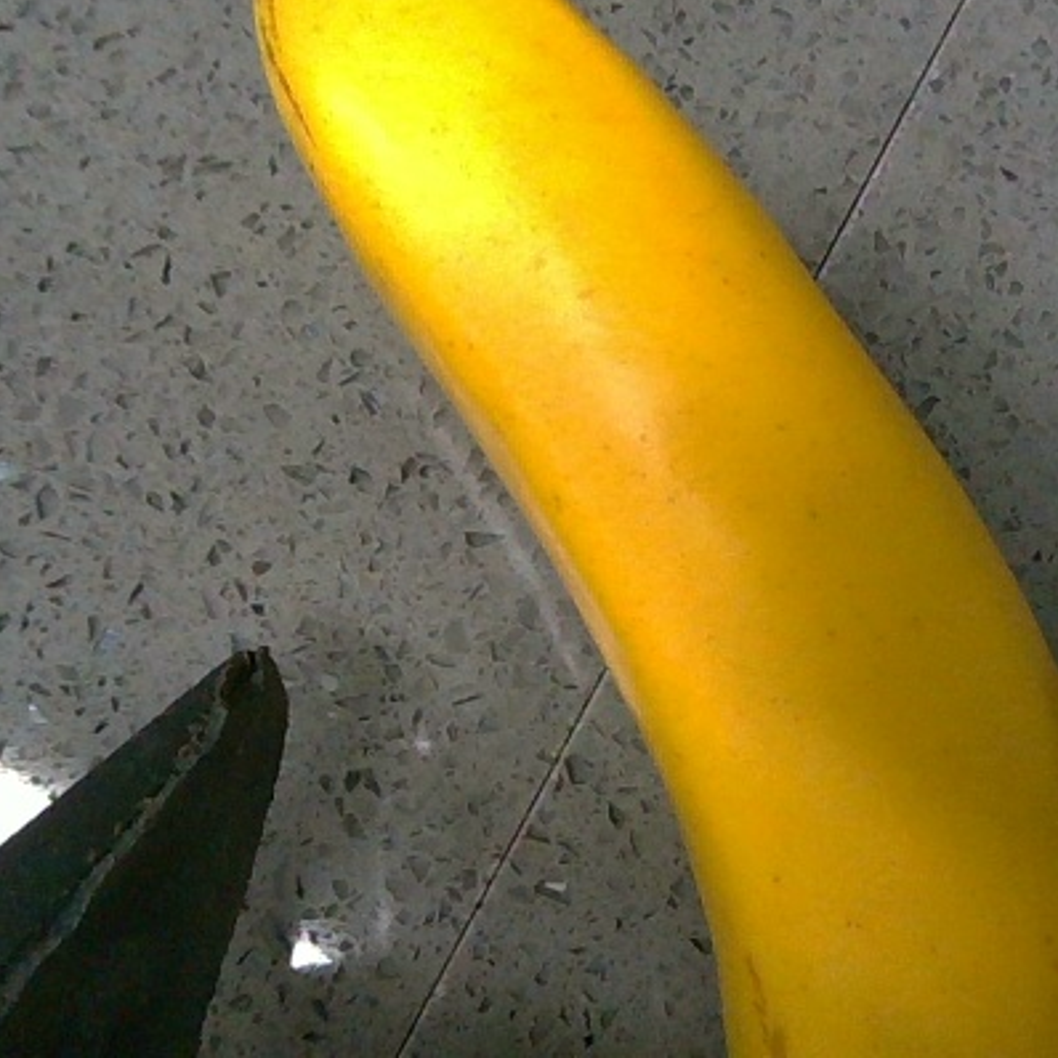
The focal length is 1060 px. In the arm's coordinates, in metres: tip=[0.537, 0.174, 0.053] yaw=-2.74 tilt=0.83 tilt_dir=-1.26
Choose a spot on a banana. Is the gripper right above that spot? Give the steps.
Banana: pixel (727, 530)
Going straight down, the gripper lands at: (677, 670)
Gap right in the picture ≈ -0.001 m
Gap up in the picture ≈ 0.009 m
Picture right, in the arm's axes = (cos(yaw), sin(yaw)) = (cos(-2.74), sin(-2.74)) = (-0.920, -0.391)
Picture up, in the arm's axes = (-sin(yaw), cos(yaw)) = (0.391, -0.920)
Move = gap right × picture right + gap up × picture up = -0.001 × (-0.920, -0.391) + 0.009 × (0.391, -0.920) = (0.004, -0.008) m
Goal = tip + move = (0.537, 0.174) + (0.004, -0.008) = (0.541, 0.166) m
Length of the move = √(0.004² + (-0.008)²) = 0.009 m
Lined up (within 0.02 m)? 0.009 < 0.02, so yes
